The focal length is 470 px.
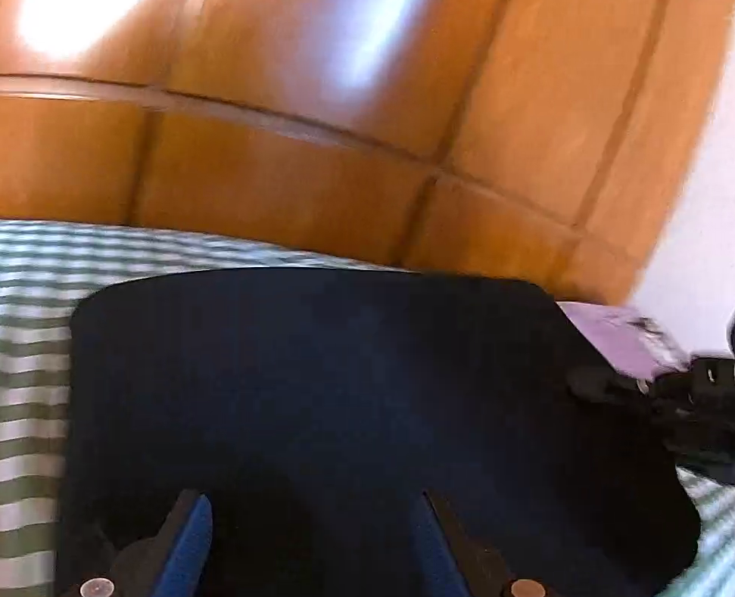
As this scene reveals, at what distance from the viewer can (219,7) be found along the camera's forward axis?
403 millimetres

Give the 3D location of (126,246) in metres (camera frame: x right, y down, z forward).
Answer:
(-0.217, -0.054, 0.384)

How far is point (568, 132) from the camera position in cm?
69.9

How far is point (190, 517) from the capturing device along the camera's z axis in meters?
0.086

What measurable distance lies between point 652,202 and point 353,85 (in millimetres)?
765

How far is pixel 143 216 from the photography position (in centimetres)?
48.0

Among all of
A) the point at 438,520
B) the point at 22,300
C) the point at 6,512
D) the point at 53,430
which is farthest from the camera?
the point at 22,300

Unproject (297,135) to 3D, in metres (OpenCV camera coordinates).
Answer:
(-0.077, -0.194, 0.522)

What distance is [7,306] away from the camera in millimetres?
245

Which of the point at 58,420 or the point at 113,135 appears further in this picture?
the point at 113,135

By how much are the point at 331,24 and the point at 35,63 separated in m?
0.320

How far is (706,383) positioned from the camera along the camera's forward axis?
14.8cm

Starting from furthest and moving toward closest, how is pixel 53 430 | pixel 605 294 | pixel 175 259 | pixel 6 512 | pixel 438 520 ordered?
pixel 605 294 > pixel 175 259 > pixel 53 430 > pixel 6 512 > pixel 438 520

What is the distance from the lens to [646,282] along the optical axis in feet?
3.316

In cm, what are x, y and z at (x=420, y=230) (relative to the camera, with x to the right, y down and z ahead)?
(7.8, -10.0, 67.5)

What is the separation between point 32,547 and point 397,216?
0.585 meters

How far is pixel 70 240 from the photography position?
0.360 meters

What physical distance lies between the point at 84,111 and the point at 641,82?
0.902 meters

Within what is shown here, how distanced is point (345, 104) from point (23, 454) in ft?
1.625

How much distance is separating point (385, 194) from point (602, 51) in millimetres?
477

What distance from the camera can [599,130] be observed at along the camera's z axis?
72.6cm

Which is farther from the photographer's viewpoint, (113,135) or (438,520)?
(113,135)
